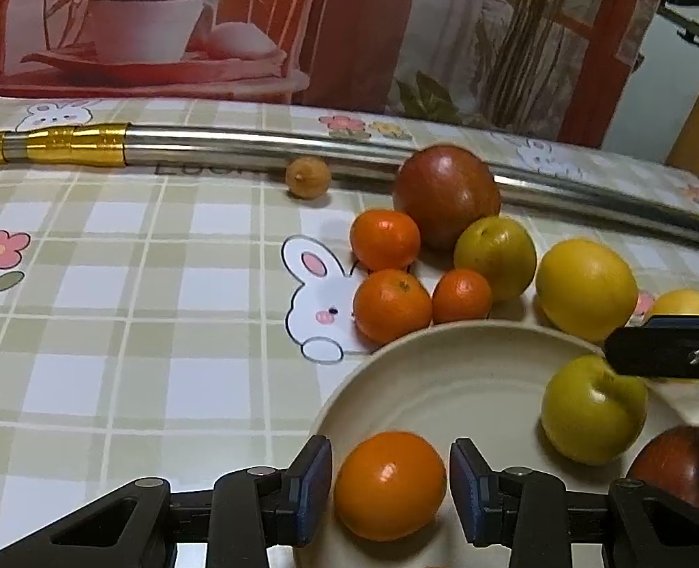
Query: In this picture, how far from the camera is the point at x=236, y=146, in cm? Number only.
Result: 32.4
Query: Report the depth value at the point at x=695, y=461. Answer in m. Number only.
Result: 0.142
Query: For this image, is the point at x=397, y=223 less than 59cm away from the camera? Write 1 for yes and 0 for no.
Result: 1
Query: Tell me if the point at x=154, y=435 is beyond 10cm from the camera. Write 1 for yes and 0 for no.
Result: 1
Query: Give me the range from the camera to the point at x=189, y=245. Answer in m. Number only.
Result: 0.271
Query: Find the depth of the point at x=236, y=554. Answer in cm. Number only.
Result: 7.0
